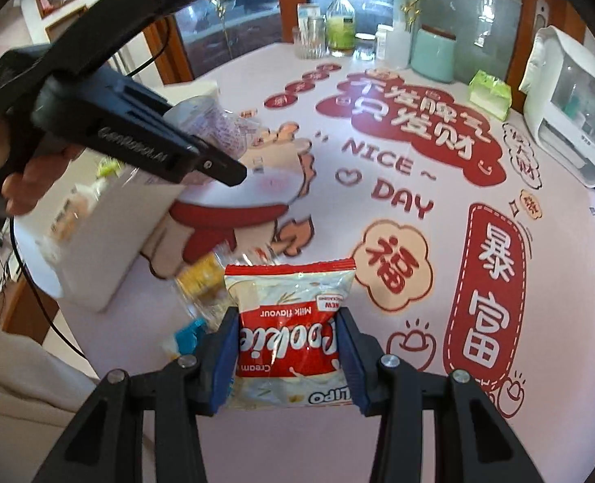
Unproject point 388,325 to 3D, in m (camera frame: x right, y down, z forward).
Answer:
(0.076, 0.069, 0.188)

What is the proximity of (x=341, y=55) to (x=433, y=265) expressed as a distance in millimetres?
598

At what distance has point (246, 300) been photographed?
11.5 cm

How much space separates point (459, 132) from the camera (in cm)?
32.3

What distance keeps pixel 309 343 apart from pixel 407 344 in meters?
0.12

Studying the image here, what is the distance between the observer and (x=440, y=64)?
0.40 meters

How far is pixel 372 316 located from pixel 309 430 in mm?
106

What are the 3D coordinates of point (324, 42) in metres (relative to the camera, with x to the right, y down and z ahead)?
(0.074, -0.512, 0.485)

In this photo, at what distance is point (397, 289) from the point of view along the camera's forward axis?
0.666ft

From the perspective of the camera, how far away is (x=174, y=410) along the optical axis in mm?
51

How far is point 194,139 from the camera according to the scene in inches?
4.73

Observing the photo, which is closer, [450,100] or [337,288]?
[337,288]

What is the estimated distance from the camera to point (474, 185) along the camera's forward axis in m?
0.26

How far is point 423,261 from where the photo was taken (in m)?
0.21

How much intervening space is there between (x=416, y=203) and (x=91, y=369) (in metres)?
0.40

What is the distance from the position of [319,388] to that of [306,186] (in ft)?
0.71

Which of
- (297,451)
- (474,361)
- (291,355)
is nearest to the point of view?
(291,355)

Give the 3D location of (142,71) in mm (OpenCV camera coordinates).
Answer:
(-885, -1004, 982)

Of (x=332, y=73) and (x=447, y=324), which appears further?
(x=332, y=73)

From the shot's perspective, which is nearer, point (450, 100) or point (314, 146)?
point (314, 146)

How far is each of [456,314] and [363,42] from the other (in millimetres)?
647

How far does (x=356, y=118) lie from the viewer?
0.34 metres

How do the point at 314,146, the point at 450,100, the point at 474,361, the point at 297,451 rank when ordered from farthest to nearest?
the point at 450,100 > the point at 314,146 > the point at 474,361 > the point at 297,451
